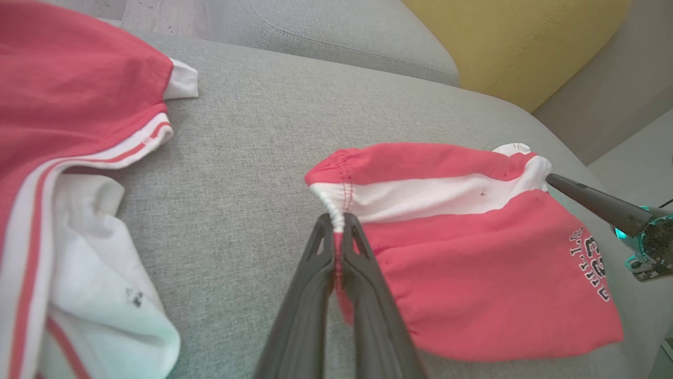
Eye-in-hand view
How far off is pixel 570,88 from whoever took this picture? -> about 29 inches
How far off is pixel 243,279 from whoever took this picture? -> about 5 inches
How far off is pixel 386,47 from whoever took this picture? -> about 21 inches
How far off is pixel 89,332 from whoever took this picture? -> about 3 inches
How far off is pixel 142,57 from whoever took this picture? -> about 6 inches
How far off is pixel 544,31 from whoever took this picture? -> about 22 inches
